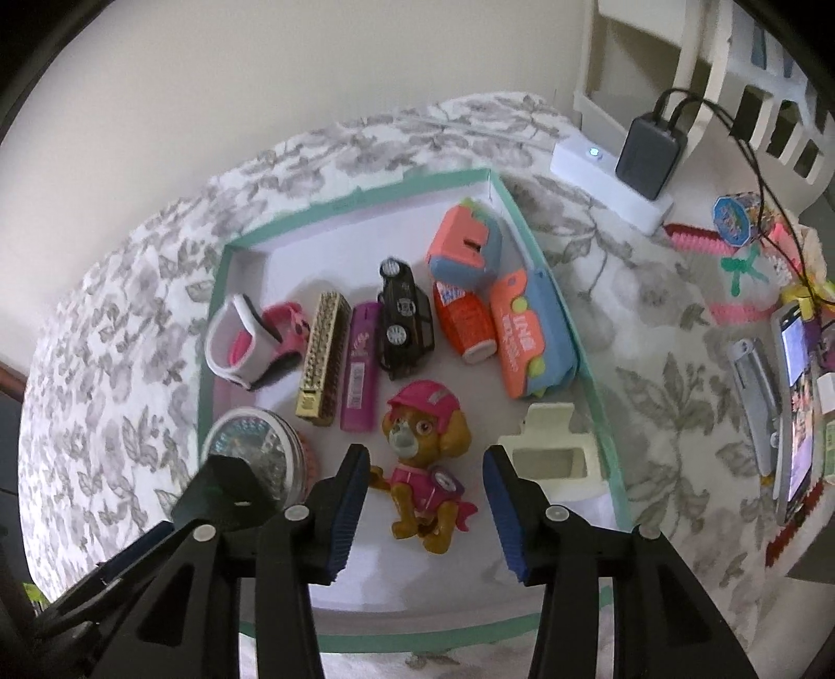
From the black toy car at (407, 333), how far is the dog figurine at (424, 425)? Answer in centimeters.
4.8 centimeters.

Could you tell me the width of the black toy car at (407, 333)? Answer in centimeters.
2.8 centimeters.

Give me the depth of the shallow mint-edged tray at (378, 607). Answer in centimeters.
14.4 centimeters.

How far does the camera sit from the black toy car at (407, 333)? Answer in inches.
6.4 inches.

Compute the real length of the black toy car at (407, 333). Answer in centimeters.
6.6 centimeters.

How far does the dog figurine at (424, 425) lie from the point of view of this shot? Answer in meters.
0.145 meters.

